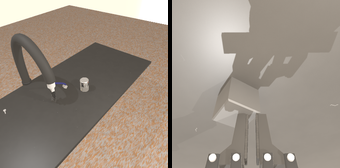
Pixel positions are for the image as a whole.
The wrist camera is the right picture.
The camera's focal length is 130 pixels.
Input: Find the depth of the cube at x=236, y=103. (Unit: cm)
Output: 11.3 cm, roughly.
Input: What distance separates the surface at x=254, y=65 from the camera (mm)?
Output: 129 mm from the camera.
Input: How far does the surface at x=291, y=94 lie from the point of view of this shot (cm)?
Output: 15.5 cm.
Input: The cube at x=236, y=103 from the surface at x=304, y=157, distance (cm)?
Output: They're about 22.8 cm apart.
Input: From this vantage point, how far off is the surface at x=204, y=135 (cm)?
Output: I'd estimate 20.1 cm.
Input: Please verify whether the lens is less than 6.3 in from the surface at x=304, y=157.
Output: no
